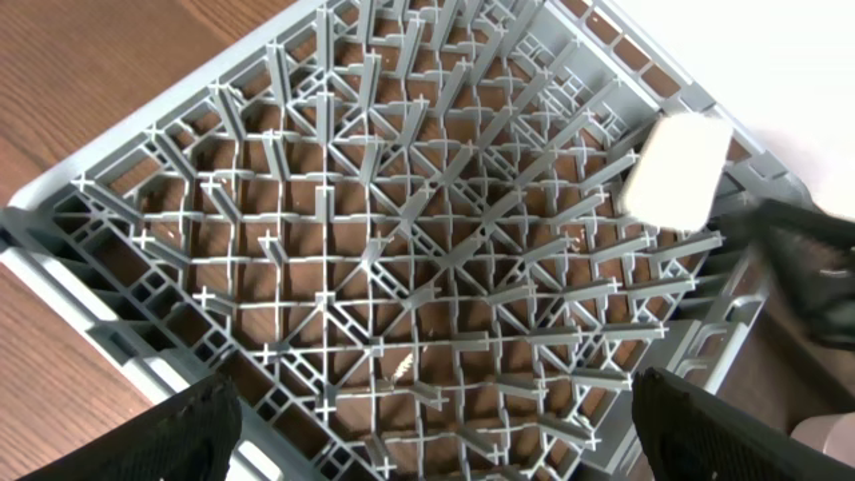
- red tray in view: No
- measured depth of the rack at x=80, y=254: 13 inches
